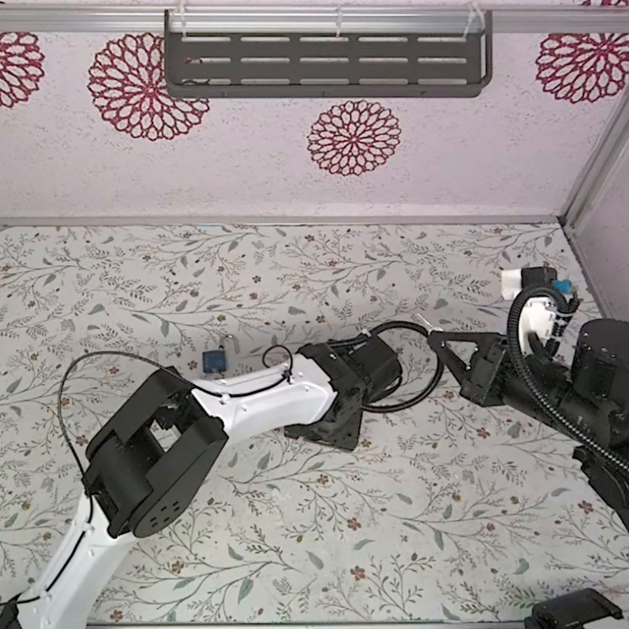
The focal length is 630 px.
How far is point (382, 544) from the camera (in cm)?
85.1
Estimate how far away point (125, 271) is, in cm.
116.3
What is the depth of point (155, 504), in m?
0.528
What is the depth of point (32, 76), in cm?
103.5
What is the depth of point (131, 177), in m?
1.209
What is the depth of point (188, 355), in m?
1.037
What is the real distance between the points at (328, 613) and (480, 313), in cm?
56.2
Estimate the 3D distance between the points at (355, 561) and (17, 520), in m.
0.466
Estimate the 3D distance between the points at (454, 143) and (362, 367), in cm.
58.6
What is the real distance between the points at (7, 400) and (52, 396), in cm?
7.2
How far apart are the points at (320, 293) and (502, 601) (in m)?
0.544
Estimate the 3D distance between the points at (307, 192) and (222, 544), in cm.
67.8
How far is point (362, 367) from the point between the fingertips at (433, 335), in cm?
10.1
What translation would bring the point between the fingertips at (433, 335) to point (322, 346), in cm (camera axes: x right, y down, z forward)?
-12.2, 1.4, 2.1
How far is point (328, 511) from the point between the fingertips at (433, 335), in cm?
32.4
